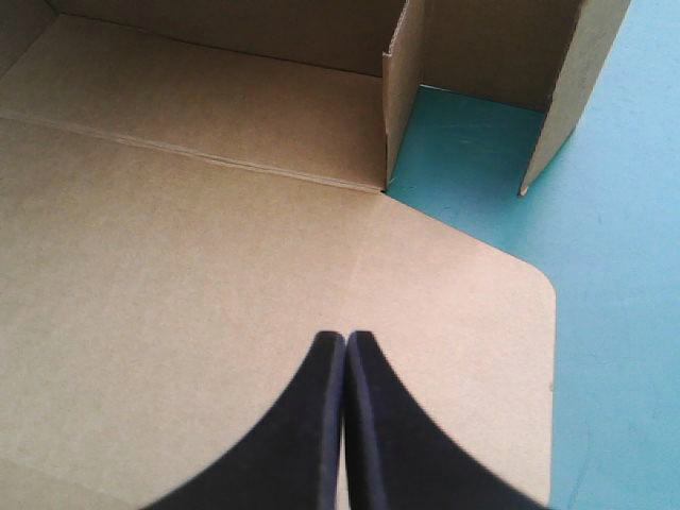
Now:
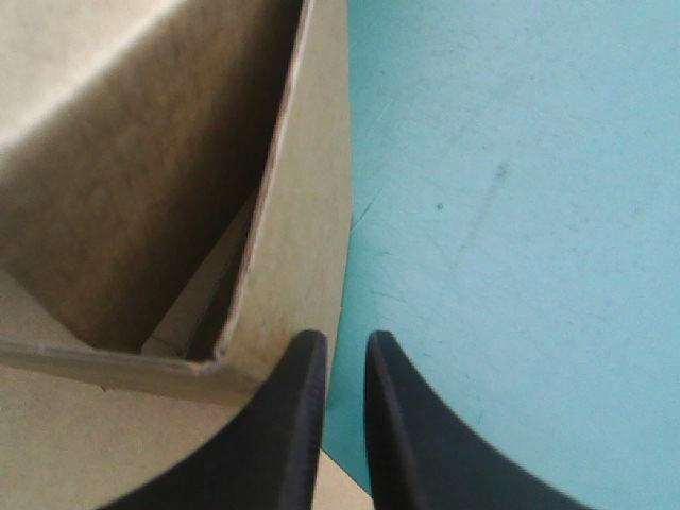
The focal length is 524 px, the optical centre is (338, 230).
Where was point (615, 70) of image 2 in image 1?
[626, 14]
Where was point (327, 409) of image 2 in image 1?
[472, 224]
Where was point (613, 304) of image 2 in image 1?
out of view
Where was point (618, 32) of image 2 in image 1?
out of view
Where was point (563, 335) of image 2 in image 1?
[650, 161]
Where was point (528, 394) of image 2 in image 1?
[637, 200]
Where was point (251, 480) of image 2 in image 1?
on the gripper
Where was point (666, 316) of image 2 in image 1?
out of view
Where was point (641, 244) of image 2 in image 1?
out of view
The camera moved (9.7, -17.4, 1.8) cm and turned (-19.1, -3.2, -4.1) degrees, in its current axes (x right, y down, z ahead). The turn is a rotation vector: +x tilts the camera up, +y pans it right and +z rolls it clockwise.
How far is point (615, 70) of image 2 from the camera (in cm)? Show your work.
Same point in image 1: (626, 14)
Lens distortion: small
With the camera's turn undone = (626, 14) rotated by (19.1, 3.2, 4.1) degrees = (765, -217)
Disparity in y = -217 - 70 = -287 px
Pixels from centre = -217 - 230 = -447 px
Depth = (focal length * move down - pixels from centre * move ahead) / disparity = (524 * (-17.4) - (-447) * 1.8) / (-287) = (-9117.6 - (-804.6)) / (-287) = -8313 / (-287) = 29.0 cm
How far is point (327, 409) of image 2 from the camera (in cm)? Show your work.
Same point in image 1: (472, 224)
Lens distortion: small
With the camera's turn undone = (472, 224) rotated by (19.1, 3.2, 4.1) degrees = (520, 52)
Disparity in y = 52 - 409 = -357 px
Pixels from centre = 52 - 230 = -178 px
Depth = (focal length * move down - pixels from centre * move ahead) / disparity = (524 * (-17.4) - (-178) * 1.8) / (-357) = (-9117.6 - (-320.4)) / (-357) = -8797.2 / (-357) = 24.6 cm
